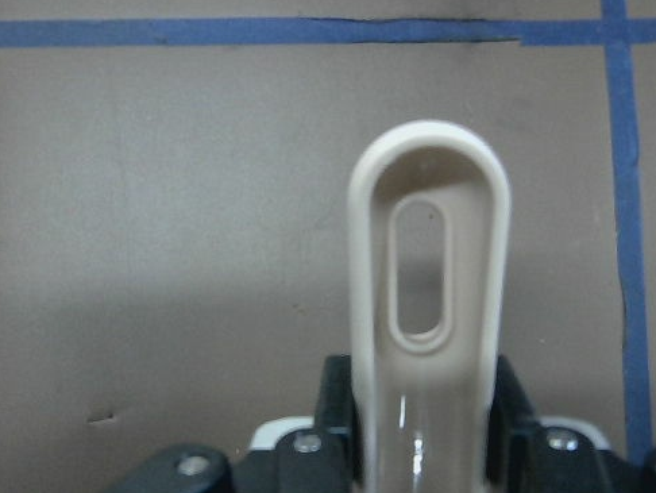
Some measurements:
Query: Along the viewing direction, how far away is the point at 166,157 (centimetres)?
Result: around 23.7 centimetres
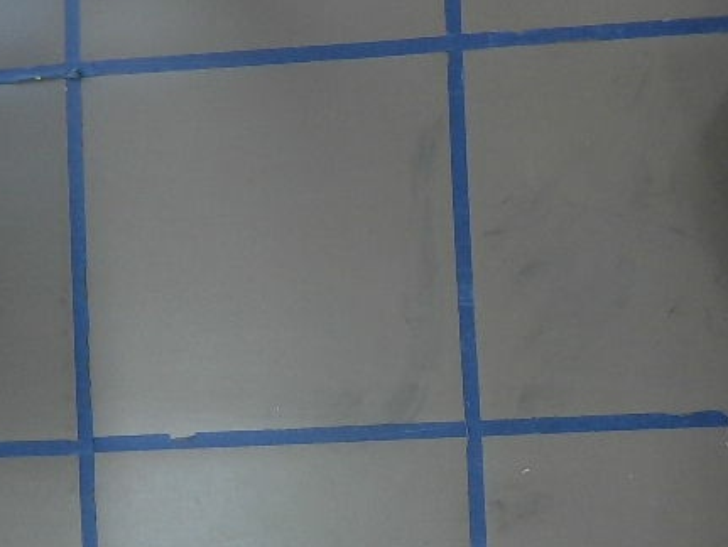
Query: Along the viewing direction, how far away is the point at 585,399 (centimetres)?
Result: around 47.0 centimetres
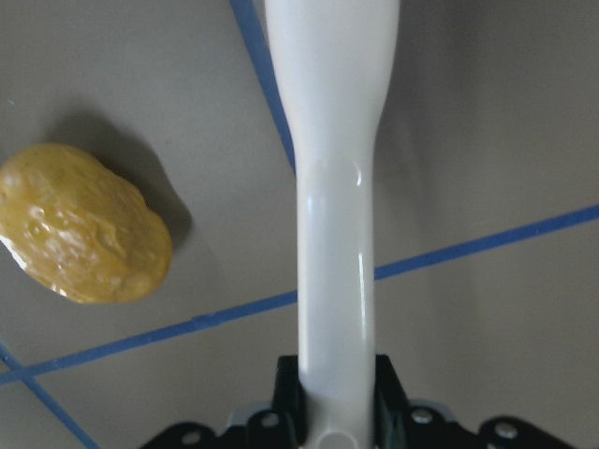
Query: Along the viewing direction, how far away is the point at 290,112 (centimetres)?
Result: around 12.8 centimetres
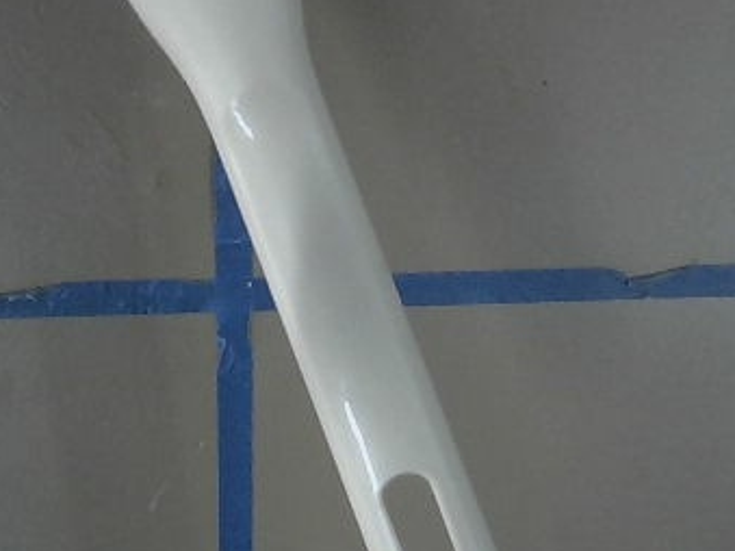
Query: Along the viewing direction, how far away is the point at 300,148 (centimetres)?
Result: around 19.3 centimetres
